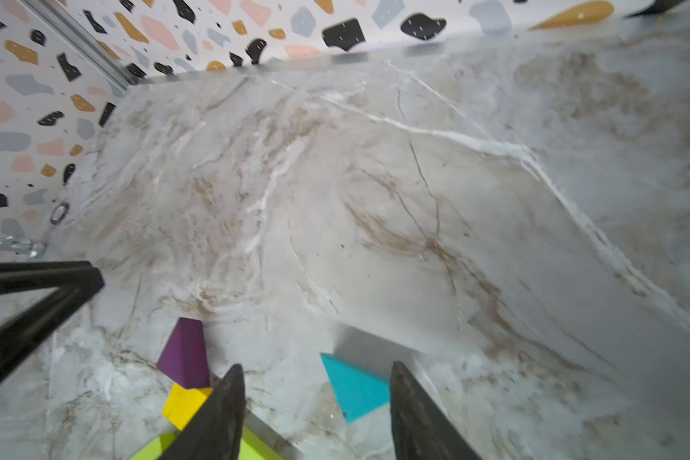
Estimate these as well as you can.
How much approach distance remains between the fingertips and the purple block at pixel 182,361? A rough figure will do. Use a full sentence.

Along the tool axis, the purple block at pixel 182,361 sits beyond the tool tip by 3 inches.

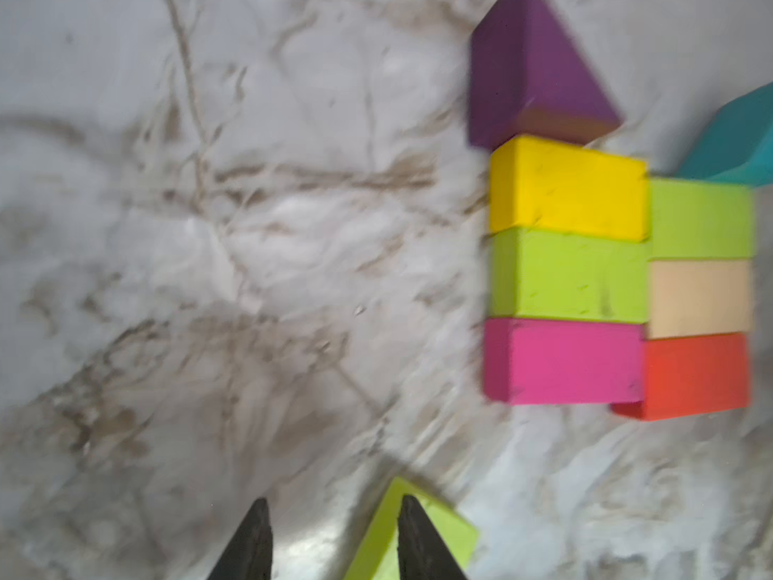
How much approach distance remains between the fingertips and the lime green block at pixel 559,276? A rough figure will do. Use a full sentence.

Along the tool axis, the lime green block at pixel 559,276 sits beyond the tool tip by 2 inches.

